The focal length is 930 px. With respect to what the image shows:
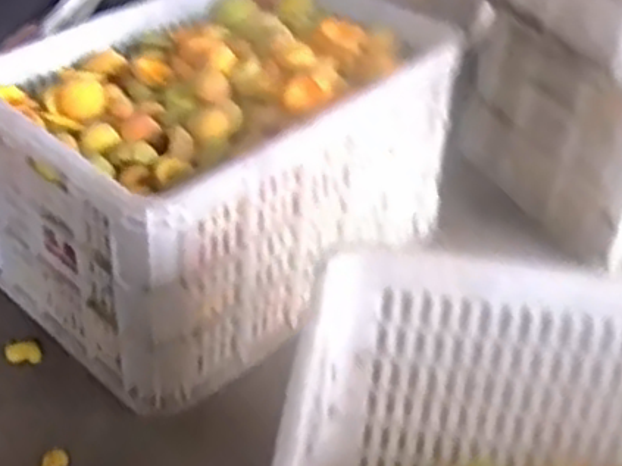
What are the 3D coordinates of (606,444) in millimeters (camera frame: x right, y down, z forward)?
(246, 176, 832)

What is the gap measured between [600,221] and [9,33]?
0.72 meters

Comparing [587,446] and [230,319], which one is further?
[230,319]

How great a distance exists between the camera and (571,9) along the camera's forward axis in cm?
102.3

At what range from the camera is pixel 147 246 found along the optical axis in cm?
84.2

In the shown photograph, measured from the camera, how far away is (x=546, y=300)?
2.677 ft

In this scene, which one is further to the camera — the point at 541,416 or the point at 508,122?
the point at 508,122

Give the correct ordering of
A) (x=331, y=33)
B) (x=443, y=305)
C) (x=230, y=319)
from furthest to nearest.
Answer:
(x=331, y=33) → (x=230, y=319) → (x=443, y=305)

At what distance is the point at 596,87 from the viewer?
1045 mm

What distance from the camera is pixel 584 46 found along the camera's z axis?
1030 millimetres

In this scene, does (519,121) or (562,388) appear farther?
(519,121)

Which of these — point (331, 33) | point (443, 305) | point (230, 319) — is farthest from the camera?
point (331, 33)

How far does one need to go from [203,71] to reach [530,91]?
383 millimetres

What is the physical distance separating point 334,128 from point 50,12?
0.36 metres

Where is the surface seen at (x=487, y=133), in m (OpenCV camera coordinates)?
(0.210, -0.121, 1.146)

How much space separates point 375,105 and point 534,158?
240 millimetres

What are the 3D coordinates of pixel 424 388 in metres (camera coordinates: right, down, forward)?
(0.097, 0.134, 0.839)

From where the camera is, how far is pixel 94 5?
42.47 inches

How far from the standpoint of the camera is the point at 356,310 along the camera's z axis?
0.77m

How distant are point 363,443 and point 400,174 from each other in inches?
13.06

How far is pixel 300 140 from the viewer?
916mm

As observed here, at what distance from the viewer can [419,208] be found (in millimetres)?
1148

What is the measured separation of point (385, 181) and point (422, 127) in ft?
0.25
